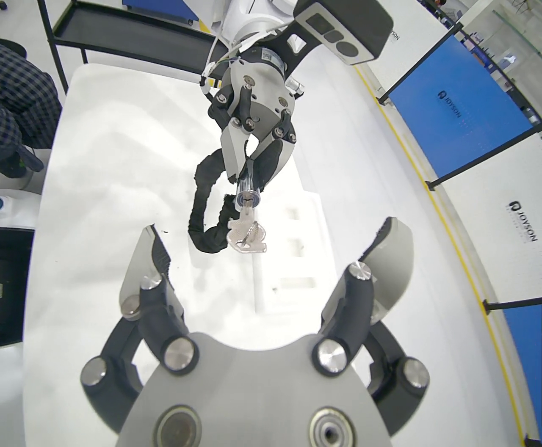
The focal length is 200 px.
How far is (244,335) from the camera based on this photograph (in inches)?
15.54

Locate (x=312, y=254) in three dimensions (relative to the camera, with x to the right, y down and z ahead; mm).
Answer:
(121, 102, 506)

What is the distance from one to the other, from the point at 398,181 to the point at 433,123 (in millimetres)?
938

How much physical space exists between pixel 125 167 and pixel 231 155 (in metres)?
0.375

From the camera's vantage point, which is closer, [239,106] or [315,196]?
[239,106]

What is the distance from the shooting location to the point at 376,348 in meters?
0.077

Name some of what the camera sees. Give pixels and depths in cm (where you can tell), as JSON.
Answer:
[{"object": "cable lock", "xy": [246, 192]}, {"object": "key", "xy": [247, 236], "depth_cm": 14.5}]

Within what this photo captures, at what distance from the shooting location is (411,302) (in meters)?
1.484

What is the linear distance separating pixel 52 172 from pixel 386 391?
55.9 centimetres

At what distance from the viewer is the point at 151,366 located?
318 millimetres

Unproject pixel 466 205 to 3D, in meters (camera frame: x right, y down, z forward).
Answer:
(2.227, -0.096, 2.045)

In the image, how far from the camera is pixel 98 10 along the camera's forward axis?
0.851 metres

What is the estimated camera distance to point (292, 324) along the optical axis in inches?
17.37

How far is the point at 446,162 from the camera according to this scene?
218.3cm

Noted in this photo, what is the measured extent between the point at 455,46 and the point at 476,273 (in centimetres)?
246.6

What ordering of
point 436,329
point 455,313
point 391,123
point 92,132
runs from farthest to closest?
point 391,123 > point 455,313 > point 436,329 > point 92,132

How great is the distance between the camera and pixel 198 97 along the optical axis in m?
0.593

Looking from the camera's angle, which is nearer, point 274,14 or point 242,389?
point 242,389
